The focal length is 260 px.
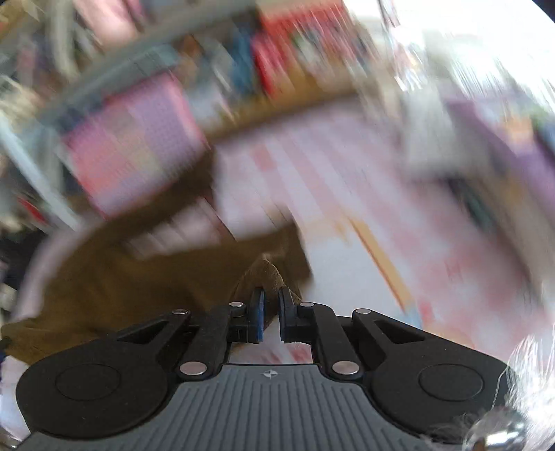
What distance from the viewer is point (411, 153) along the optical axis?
29.3 cm

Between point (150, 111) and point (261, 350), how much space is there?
522 mm

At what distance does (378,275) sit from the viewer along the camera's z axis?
0.236 m

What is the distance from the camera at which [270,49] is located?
50.0 cm

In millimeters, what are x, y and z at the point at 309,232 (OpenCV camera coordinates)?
(48, 2, 301)

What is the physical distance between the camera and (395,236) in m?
0.258

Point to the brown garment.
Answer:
[146, 278]

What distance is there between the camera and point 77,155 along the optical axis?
19.16 inches

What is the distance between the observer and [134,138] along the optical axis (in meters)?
0.498

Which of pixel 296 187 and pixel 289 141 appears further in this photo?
pixel 289 141

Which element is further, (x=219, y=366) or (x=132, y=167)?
(x=132, y=167)

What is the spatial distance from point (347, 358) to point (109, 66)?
72.4 cm

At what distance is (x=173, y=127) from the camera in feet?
1.651

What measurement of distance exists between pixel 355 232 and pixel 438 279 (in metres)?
0.108

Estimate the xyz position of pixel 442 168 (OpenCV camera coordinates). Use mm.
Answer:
(203, -74, 247)

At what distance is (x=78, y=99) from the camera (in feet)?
1.418

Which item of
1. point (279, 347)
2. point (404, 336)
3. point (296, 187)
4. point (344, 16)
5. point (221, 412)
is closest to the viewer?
point (221, 412)

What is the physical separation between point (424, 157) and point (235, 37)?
47.9cm
